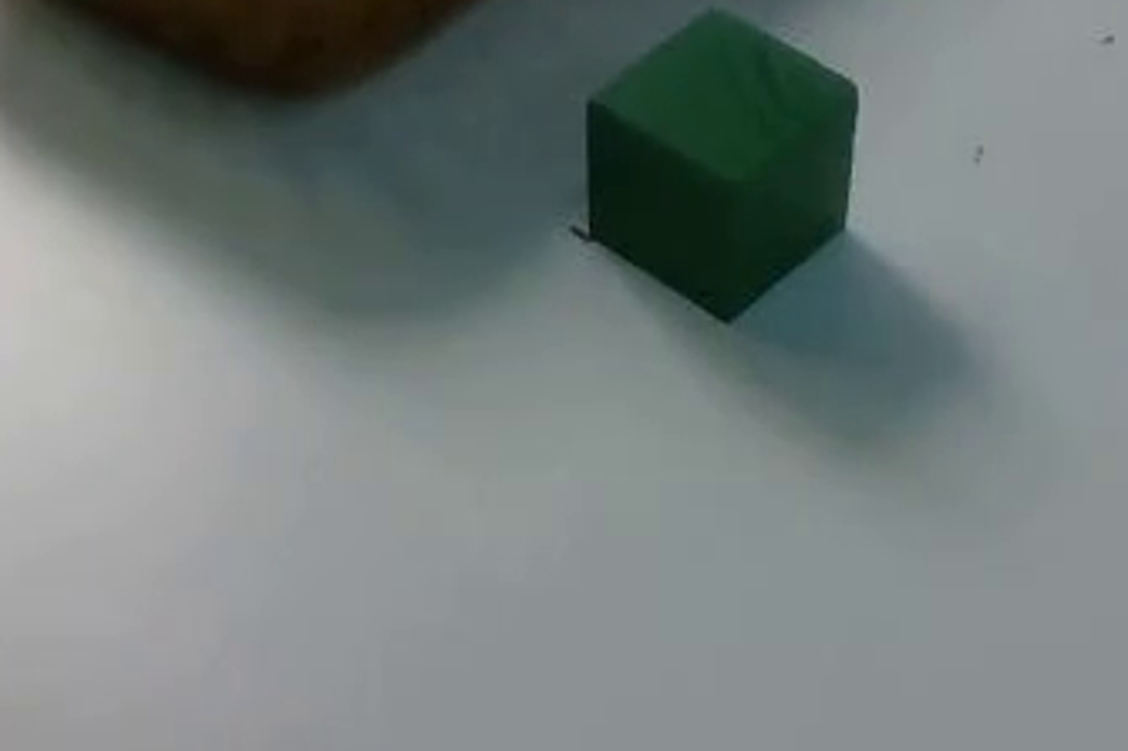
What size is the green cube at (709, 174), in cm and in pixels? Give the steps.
Real size: about 6.7 cm
Opposite edges: (649, 270), (790, 48)
Apparent size = sqrt((790 - 649)^2 + (270 - 48)^2) = 263 px
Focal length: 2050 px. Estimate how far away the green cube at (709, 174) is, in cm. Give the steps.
Depth = focal length * real size / apparent size = 2050 * 6.7 / 263 = 52.2 cm
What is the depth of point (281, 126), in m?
0.588
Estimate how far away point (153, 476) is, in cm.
50.4
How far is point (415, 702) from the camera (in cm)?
45.8
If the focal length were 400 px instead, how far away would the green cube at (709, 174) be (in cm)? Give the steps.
Depth = focal length * real size / apparent size = 400 * 6.7 / 263 = 10.2 cm
